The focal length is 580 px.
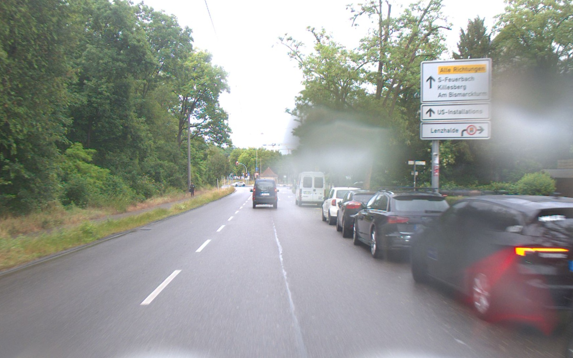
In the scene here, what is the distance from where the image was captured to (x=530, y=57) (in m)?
35.7

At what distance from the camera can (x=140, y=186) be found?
51.0m

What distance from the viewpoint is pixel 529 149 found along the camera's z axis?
37995 millimetres

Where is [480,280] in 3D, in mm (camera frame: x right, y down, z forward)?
(2403, 1205, 7164)

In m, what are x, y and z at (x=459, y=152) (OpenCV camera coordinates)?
(11.40, -1.68, 38.13)

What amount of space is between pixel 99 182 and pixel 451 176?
2343 centimetres

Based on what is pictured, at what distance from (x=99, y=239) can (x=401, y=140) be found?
2470cm

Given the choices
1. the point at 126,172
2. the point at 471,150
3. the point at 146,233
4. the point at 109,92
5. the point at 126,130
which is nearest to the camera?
the point at 146,233

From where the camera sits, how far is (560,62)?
36.4m

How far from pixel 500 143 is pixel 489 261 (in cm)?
3220

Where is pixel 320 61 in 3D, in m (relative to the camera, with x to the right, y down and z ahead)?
(1.90, -6.30, 32.39)

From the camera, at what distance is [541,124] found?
39.9 meters

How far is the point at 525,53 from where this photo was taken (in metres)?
36.5

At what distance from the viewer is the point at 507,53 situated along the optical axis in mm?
38969

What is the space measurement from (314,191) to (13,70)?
2347cm

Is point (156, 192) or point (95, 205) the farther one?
point (156, 192)

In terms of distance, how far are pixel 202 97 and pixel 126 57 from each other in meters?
33.9

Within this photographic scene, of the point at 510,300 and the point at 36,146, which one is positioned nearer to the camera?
the point at 510,300

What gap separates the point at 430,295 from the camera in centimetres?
823

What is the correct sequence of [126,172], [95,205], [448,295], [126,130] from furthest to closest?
[126,172] > [126,130] > [95,205] > [448,295]

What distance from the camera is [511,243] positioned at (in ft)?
20.4

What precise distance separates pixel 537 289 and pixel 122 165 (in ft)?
167

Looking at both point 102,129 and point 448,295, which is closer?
point 448,295
